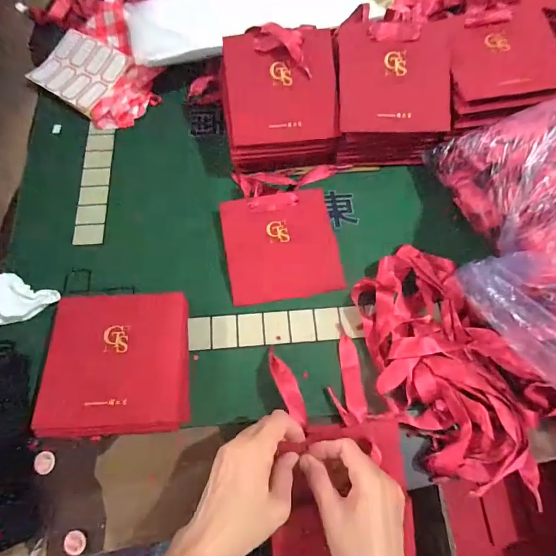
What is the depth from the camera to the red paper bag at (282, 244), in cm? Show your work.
Edges: (277, 171), (277, 301)
True size parallel to the image plane ≈ 17.1 cm
Size in pixels = 301 − 171 = 130 px
Focal length ≈ 380 px
Depth = focal length × true size / size in pixels = 380 × 17.1 / 130 = 50.0 cm
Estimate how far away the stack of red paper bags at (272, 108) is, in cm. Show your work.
Edges: (276, 26), (276, 169)
True size parallel to the image plane ≈ 19.3 cm
Size in pixels = 169 − 26 = 143 px
Depth = focal length × true size / size in pixels = 380 × 19.3 / 143 = 51.3 cm
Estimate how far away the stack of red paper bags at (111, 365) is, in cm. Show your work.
Edges: (43, 369), (189, 370)
True size parallel to the image plane ≈ 16.2 cm
Size in pixels = √((189 − 43)² + (370 − 369)²) = 146 px
Depth = focal length × true size / size in pixels = 380 × 16.2 / 146 = 42.2 cm
